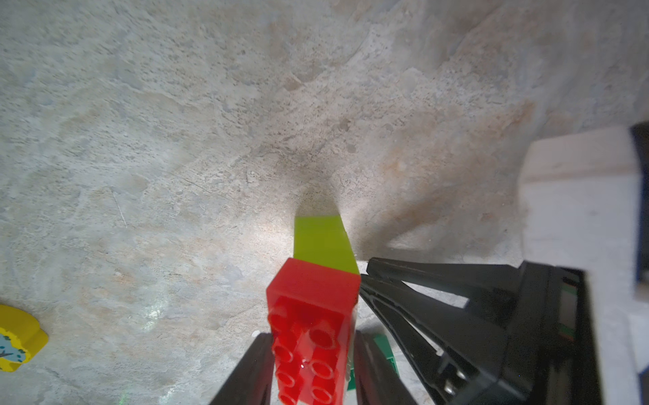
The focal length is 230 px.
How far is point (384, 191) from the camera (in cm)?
14.5
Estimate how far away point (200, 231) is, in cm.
15.1
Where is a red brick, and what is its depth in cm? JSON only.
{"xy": [312, 316], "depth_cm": 7.9}
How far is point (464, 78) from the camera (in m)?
0.119
